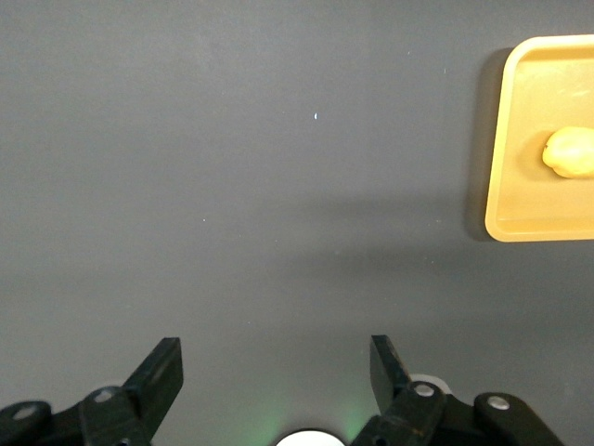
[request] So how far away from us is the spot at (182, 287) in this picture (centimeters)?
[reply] It's roughly 56.2 centimeters from the lens.
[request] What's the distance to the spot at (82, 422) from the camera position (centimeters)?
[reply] 9.7 centimeters or so.
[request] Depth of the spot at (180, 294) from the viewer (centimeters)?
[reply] About 56.6 centimeters.
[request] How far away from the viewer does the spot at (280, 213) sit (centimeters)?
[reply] Depth: 52.6 centimeters.
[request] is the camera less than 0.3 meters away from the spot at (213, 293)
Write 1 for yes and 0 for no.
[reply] 0
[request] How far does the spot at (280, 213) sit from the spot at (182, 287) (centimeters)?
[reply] It comes to 19.7 centimeters.
